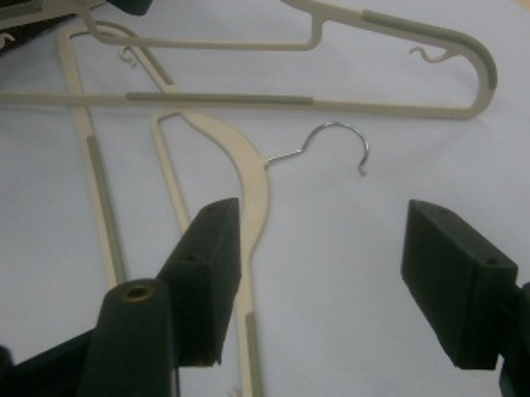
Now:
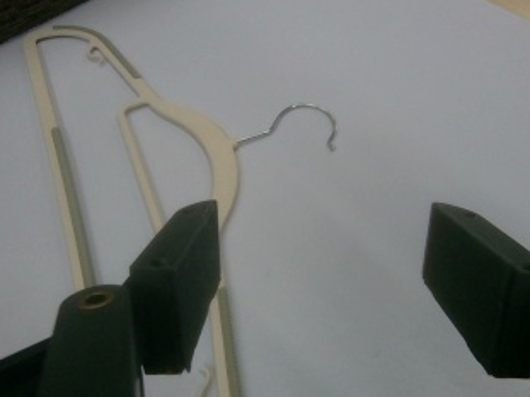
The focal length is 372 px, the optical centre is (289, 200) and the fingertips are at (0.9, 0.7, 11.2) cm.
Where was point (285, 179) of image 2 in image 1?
[314, 203]
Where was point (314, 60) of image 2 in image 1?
[349, 75]
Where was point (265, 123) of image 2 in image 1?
[297, 142]
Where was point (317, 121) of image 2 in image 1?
[350, 142]
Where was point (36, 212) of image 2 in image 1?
[71, 218]
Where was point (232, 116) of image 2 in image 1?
[265, 133]
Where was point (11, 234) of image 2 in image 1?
[47, 239]
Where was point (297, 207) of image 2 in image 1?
[325, 233]
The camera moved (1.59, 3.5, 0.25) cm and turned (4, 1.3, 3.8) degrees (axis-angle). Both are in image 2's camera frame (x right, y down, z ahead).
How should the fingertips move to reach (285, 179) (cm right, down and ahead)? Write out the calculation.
In image 1: (314, 203)
Lens distortion: small
Without the rotation = (314, 203) rotated by (-4, -1.3, -3.8) degrees = (307, 228)
Disparity in y = 228 - 179 = 49 px
Pixels from centre = 228 - 200 = 28 px
Depth = (focal length * move down - pixels from centre * move ahead) / disparity = (372 * 3.5 - 28 * 0.25) / 49 = (1302 - 7) / 49 = 1295 / 49 = 26.4 cm
Right of the camera = (x - centre x) * depth / focal length = (285 - 289) * 26.4 / 372 = -0.3 cm
Down from the camera = (y - centre y) * depth / focal length = (179 - 200) * 26.4 / 372 = -1.5 cm
Offset = (right, down, depth) - fingertips = (-0.3, -1.5, 26.4) - (0.9, 0.7, 11.2) = (-1.2, -2.2, 15.2) cm
Is that point where the fingertips would close? no
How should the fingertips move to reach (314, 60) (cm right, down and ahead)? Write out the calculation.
In image 1: (349, 75)
Lens distortion: small
Without the rotation = (349, 75) rotated by (-4, -1.3, -3.8) degrees = (332, 100)
Disparity in y = 100 - 60 = 40 px
Pixels from centre = 100 - 200 = -100 px
Depth = (focal length * move down - pixels from centre * move ahead) / disparity = (372 * 3.5 - (-100) * 0.25) / 40 = (1302 - (-25)) / 40 = 1327 / 40 = 33.2 cm
Right of the camera = (x - centre x) * depth / focal length = (314 - 289) * 33.2 / 372 = 2.2 cm
Down from the camera = (y - centre y) * depth / focal length = (60 - 200) * 33.2 / 372 = -12.5 cm
Offset = (right, down, depth) - fingertips = (2.2, -12.5, 33.2) - (0.9, 0.7, 11.2) = (1.3, -13.2, 22.0) cm
Is that point where the fingertips would close? no
